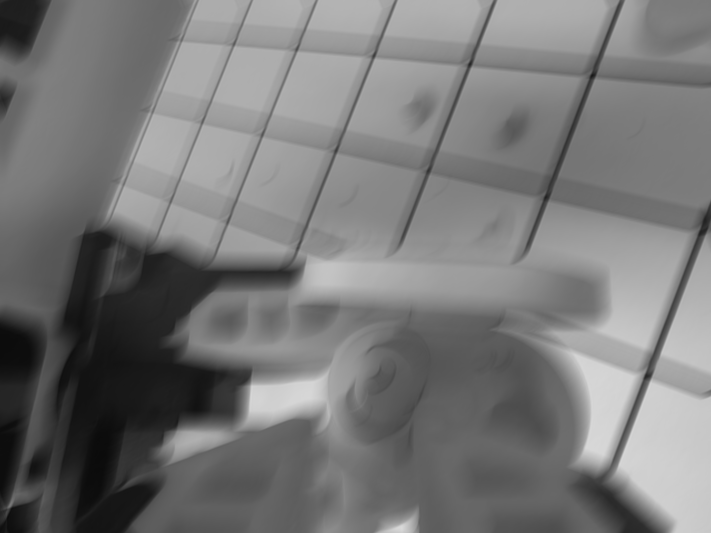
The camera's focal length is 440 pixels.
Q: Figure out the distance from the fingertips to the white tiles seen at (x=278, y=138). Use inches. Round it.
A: about 16 inches
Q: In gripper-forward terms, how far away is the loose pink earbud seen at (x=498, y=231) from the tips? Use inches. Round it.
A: about 10 inches
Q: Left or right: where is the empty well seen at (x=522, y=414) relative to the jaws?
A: right
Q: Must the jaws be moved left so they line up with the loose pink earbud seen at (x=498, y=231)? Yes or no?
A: no
